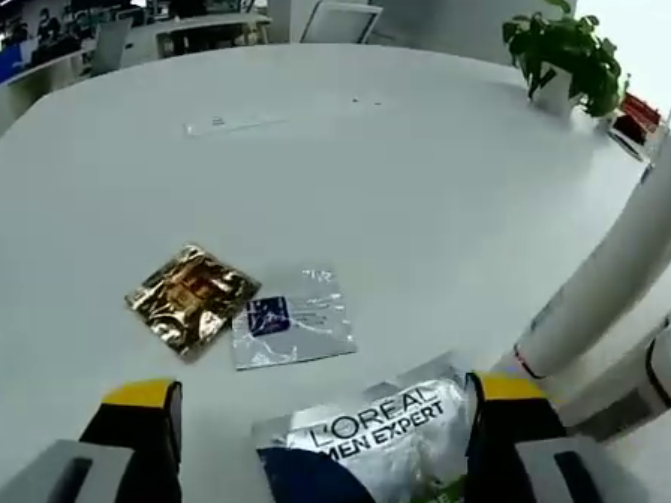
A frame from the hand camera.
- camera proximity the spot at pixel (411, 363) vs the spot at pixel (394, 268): the spot at pixel (411, 363)
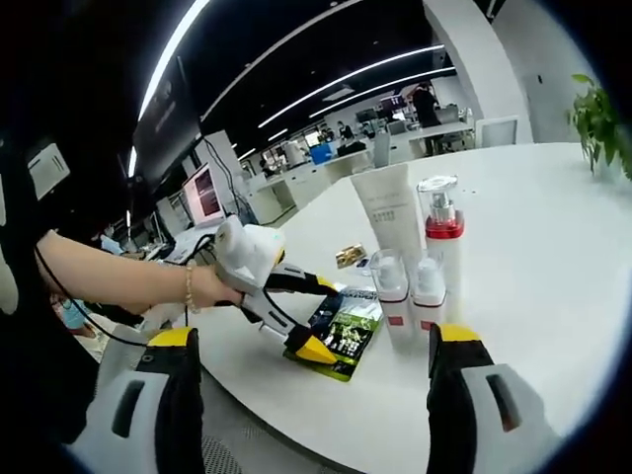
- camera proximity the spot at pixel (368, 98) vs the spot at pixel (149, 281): the spot at pixel (149, 281)
